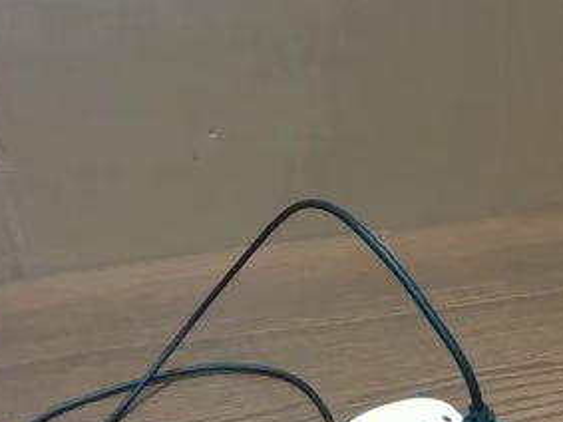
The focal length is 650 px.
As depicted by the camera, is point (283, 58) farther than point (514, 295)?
Yes

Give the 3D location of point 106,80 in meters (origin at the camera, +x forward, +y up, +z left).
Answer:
(0.583, 0.111, 0.149)

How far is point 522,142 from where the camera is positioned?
2.066 ft

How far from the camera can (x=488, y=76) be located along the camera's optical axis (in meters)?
0.606

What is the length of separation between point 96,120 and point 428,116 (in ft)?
0.994

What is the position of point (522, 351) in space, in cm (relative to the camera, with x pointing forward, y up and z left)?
(42.2, -9.6, -16.5)

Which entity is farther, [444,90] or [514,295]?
[444,90]

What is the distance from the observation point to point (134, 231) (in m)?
0.627

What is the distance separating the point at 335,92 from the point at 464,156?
0.474ft

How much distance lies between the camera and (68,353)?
490 millimetres

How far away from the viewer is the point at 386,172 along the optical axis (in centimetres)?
62.8

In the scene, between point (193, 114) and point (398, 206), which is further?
point (398, 206)

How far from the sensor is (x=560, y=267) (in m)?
0.527

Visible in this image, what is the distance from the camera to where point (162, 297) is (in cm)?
55.5

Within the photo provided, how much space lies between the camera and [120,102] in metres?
0.590

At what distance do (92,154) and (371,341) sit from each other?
308 mm

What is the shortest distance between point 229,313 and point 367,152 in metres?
0.211

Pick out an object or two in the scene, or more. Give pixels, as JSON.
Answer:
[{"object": "long thin black charger cable", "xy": [311, 204]}]
